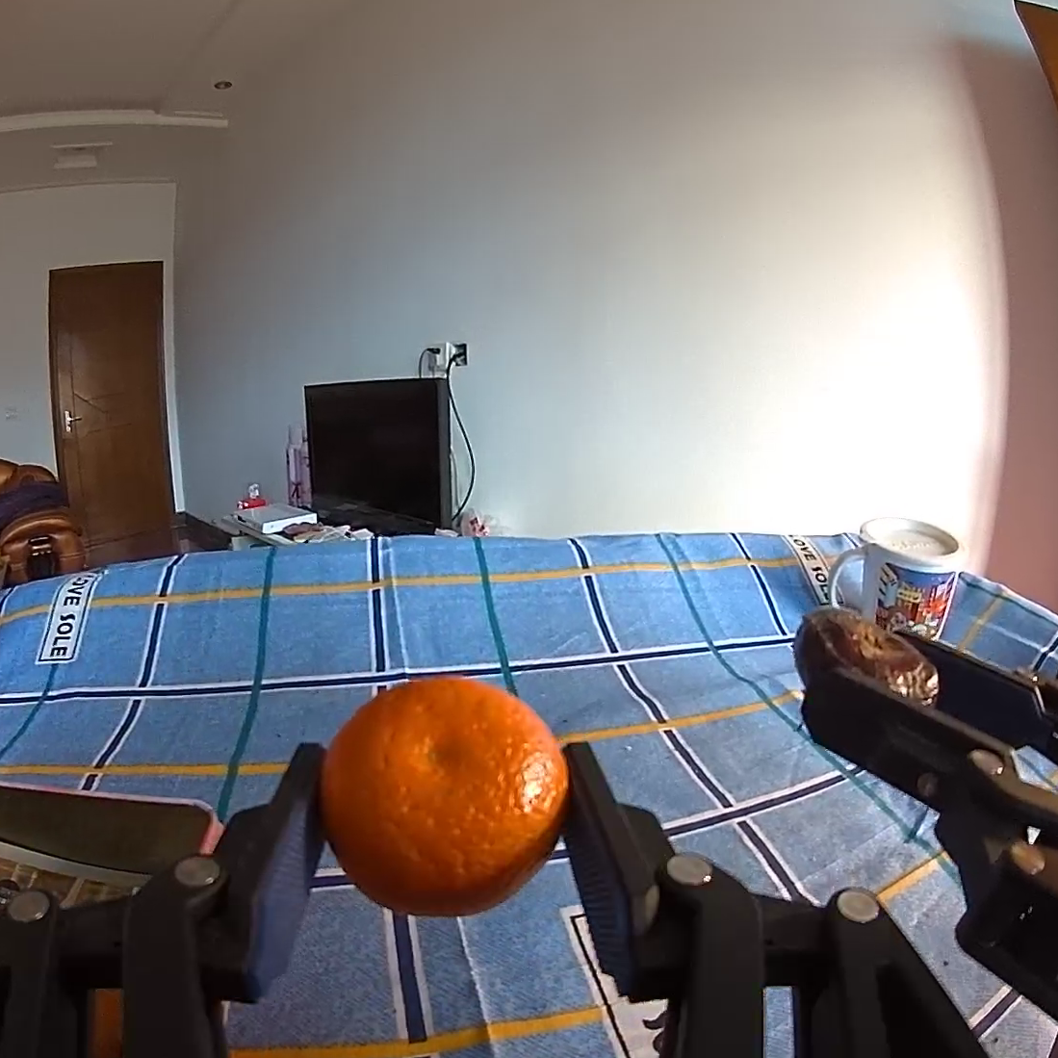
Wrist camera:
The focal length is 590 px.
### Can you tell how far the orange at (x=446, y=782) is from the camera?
9.3 centimeters

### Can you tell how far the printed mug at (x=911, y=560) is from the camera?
33.1 centimeters

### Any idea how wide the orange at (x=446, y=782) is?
4.3 centimeters

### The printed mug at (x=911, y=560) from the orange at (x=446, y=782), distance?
42.3 centimeters

